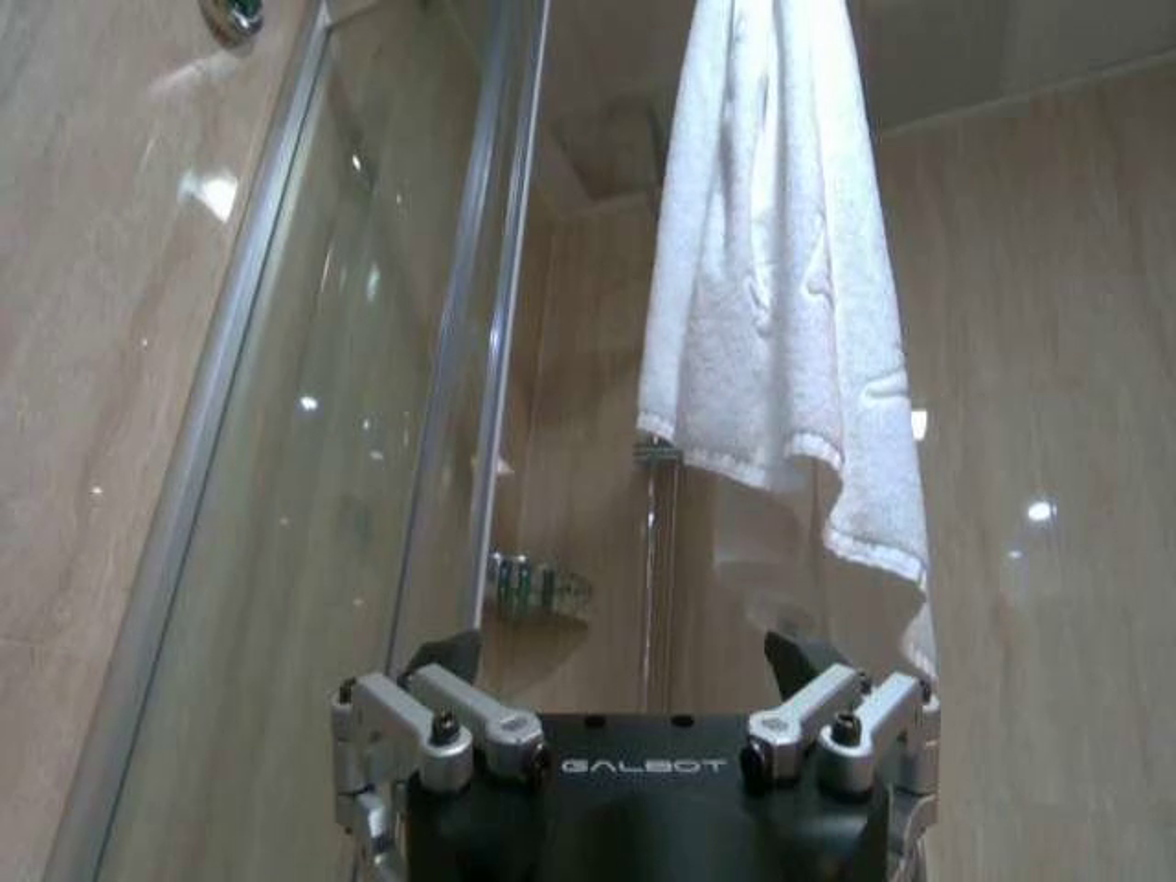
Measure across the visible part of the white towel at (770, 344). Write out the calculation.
Actual span ≈ 26.1 cm
Endpoints: (644, 361), (899, 327)
Span in the image = √((899 − 644)² + (361 − 327)²) = 257 px
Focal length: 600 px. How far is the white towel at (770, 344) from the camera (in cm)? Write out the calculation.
Depth = focal length × actual span ÷ span in the image = 600 × 26.1 ÷ 257 = 60.9 cm
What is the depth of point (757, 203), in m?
0.66
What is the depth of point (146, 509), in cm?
74.8
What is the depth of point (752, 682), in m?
1.27
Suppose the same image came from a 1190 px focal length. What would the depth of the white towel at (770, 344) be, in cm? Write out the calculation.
Depth = focal length × actual span ÷ span in the image = 1190 × 26.1 ÷ 257 = 120.9 cm
